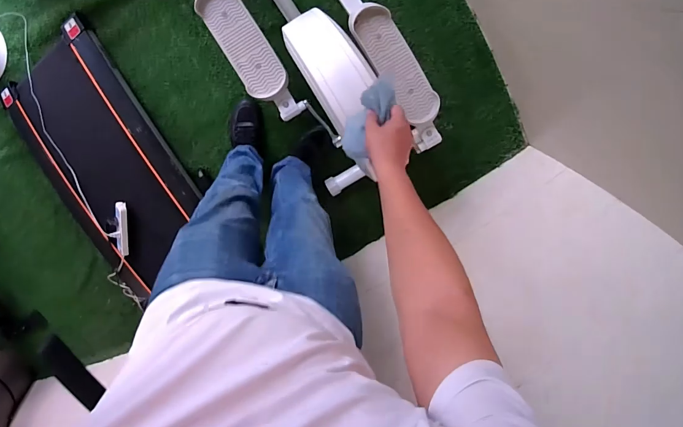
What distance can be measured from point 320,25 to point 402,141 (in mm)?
413

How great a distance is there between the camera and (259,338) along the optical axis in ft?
1.13

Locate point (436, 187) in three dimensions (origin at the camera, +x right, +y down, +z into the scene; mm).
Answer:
(377, -92, 1463)

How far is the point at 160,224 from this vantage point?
1.25m

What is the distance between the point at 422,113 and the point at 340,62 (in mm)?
377

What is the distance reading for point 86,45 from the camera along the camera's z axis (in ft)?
3.25

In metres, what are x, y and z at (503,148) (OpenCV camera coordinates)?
(0.687, -0.243, 1.456)

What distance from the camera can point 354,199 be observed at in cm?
140.3

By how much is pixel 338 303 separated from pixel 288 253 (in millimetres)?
157

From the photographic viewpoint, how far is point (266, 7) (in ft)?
3.59

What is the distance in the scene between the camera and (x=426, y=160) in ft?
4.77

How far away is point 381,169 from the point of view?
0.57m

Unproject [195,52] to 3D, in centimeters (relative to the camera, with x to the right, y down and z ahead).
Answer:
(-48.4, -54.8, 113.3)

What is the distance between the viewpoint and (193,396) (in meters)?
0.24

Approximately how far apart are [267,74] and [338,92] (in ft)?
0.99

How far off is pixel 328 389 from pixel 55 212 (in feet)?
5.14

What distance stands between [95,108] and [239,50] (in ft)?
1.98

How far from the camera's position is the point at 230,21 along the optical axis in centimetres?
89.7
